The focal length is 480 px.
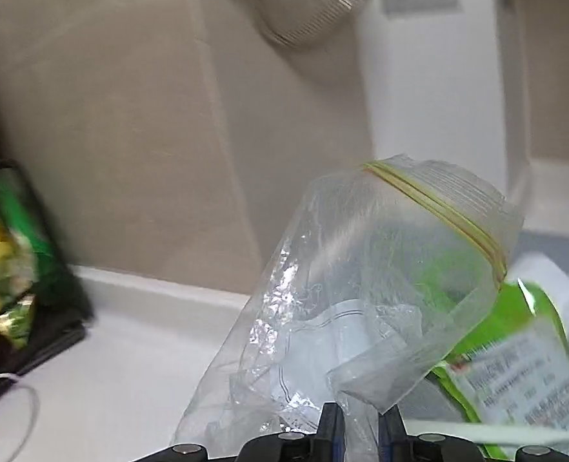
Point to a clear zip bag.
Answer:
(373, 269)

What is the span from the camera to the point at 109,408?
41.5cm

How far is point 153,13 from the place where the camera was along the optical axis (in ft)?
1.079

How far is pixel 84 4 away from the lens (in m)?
0.363

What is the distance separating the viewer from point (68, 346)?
1.755ft

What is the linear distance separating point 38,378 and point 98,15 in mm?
392

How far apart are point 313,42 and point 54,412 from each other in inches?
17.18

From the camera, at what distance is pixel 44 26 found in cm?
40.7

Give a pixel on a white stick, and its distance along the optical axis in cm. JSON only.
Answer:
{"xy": [567, 437], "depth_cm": 22.7}

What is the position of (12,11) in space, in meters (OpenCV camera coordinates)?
(-0.306, -0.249, 0.430)

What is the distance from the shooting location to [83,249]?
0.552 m

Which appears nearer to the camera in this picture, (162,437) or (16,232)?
(162,437)

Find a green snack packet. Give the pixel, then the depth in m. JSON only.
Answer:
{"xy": [522, 377], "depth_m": 0.285}

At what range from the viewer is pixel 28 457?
378 mm

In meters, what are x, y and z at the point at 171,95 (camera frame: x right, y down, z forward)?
(-0.089, -0.106, 0.357)

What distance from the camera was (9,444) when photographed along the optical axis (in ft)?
1.309

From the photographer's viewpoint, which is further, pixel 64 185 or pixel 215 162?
pixel 64 185

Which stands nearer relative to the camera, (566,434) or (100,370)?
(566,434)

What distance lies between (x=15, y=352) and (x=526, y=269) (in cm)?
56.7

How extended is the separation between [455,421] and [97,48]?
413mm
